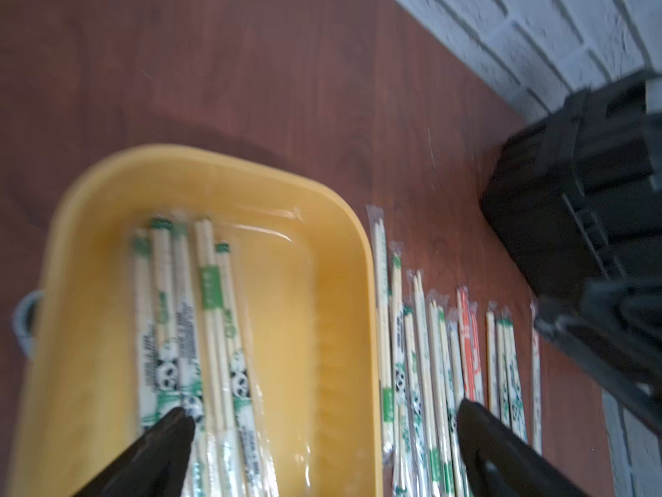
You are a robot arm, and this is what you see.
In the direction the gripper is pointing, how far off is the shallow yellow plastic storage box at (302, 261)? About 0.141 m
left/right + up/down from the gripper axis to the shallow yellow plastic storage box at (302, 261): Left by 0.023 m and down by 0.025 m
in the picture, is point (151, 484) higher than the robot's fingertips No
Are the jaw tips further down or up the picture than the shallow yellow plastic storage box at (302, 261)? Down
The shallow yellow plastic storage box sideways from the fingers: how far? Left by 0.023 m
